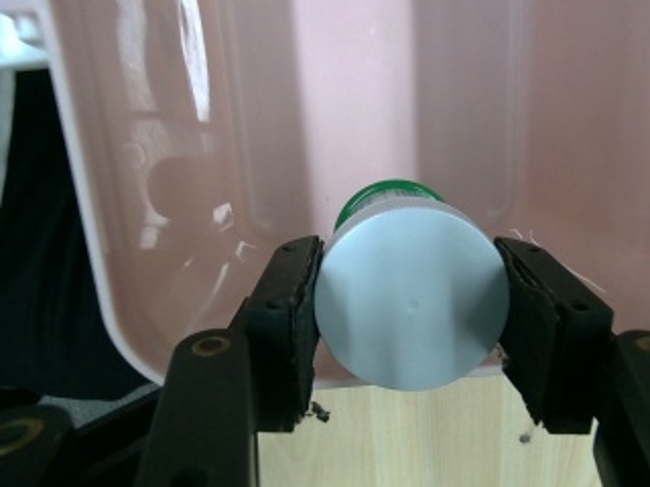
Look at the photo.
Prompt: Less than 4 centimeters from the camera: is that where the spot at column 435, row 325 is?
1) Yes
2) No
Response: 2

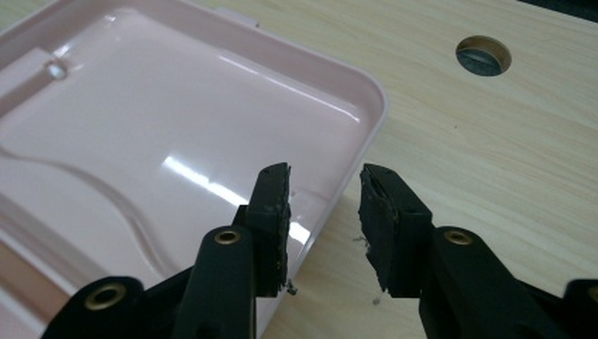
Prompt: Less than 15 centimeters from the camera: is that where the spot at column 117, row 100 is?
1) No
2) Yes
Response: 1

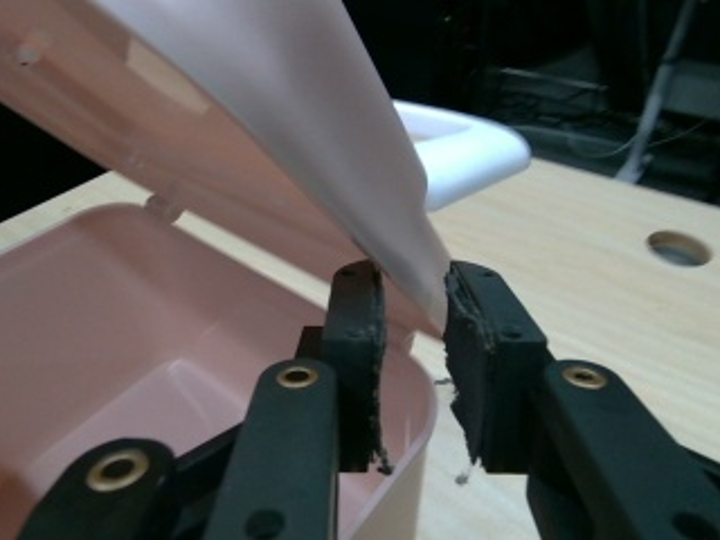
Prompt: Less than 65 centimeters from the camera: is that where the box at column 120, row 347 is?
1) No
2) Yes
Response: 2

